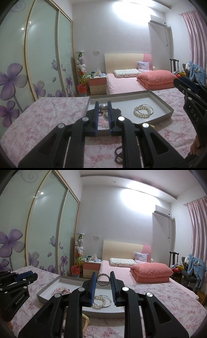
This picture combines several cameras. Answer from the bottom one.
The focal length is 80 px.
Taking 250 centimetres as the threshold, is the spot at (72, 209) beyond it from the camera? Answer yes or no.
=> no
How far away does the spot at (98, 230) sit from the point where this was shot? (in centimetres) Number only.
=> 223.4
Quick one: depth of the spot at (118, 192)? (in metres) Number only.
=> 2.060
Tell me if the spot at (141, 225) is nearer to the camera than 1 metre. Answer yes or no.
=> no
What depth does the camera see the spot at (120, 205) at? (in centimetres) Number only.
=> 211.7
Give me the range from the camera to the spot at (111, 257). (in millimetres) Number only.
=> 2211
